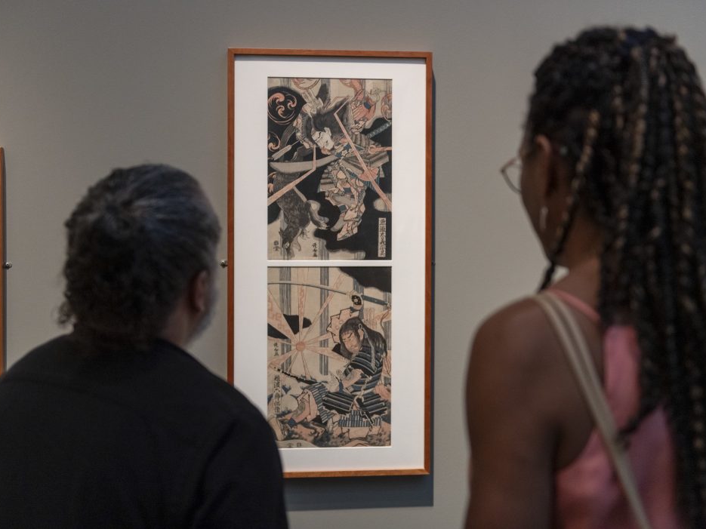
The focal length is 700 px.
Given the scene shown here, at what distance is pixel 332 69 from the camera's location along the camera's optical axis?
6.17 ft

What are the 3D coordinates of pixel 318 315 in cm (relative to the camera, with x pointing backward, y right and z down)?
(-189, -9, 14)

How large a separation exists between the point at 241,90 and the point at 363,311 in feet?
2.21

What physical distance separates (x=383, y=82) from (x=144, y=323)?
1225mm

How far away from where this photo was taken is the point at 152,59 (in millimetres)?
1875

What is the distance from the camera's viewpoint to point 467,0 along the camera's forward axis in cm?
194

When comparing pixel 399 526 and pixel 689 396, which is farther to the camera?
pixel 399 526

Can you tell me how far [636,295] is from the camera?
0.65 meters

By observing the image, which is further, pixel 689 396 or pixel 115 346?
pixel 115 346

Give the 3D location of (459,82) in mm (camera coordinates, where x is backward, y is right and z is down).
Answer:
(-1940, 294, -503)

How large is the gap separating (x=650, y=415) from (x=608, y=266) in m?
0.14

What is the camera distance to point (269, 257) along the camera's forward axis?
1.88 metres

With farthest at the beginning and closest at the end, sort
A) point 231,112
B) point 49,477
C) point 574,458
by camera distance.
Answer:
point 231,112
point 49,477
point 574,458

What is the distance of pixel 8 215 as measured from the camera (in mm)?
1867

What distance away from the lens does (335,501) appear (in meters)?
1.93

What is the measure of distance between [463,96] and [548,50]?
27cm

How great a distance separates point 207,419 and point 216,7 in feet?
4.54

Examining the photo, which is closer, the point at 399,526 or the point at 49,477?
the point at 49,477

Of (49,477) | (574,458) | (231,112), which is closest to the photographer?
(574,458)

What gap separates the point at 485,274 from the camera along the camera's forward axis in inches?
77.3

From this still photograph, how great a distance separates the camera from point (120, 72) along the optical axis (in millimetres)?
1875

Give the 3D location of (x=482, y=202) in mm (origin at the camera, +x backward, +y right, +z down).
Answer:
(-1957, 362, -172)

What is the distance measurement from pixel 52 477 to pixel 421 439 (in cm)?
125
